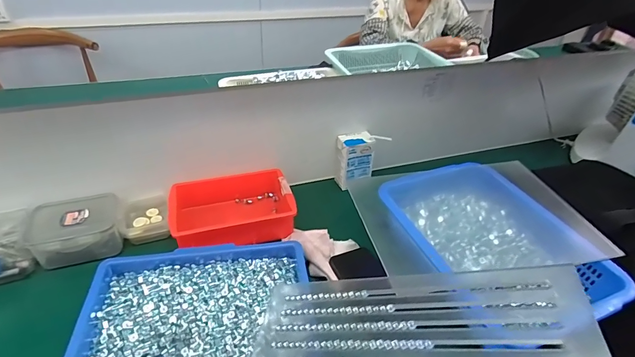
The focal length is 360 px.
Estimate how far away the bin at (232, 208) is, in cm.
64.1
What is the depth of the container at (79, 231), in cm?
57.7
